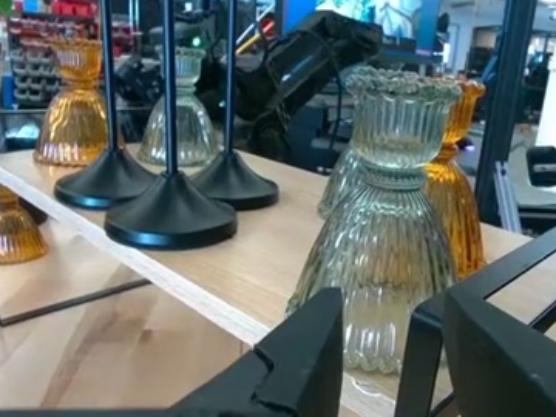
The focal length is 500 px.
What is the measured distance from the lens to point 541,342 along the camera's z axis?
0.07 meters

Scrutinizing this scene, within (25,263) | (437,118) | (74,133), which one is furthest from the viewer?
(25,263)

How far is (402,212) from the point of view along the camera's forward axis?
0.16 meters

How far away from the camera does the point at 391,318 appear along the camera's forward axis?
0.491ft

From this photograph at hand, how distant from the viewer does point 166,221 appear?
0.26 meters

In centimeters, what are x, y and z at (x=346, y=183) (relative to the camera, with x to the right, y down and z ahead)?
(2.4, -0.9, 17.2)

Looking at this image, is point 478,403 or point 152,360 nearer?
point 478,403

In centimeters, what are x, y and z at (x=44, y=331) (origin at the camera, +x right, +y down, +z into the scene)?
(-23.2, 12.4, 53.7)

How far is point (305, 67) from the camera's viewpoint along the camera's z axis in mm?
726

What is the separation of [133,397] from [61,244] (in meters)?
0.35

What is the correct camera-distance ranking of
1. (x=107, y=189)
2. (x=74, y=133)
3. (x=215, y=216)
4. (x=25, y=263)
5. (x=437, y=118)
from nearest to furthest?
(x=437, y=118)
(x=215, y=216)
(x=107, y=189)
(x=74, y=133)
(x=25, y=263)

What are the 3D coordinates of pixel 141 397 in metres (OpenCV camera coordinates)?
(-0.114, 0.161, 0.442)

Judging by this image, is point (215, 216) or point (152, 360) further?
point (152, 360)

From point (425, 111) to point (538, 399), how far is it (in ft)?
0.34

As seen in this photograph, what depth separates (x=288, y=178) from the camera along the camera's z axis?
40.3cm

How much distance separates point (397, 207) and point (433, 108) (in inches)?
1.29

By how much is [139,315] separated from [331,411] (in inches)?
19.95

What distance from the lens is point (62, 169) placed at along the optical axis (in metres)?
0.40

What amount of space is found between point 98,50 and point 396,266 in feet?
1.09

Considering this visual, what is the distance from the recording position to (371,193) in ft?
0.53

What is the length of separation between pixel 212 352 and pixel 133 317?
0.11m

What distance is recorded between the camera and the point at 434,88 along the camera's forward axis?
150 millimetres
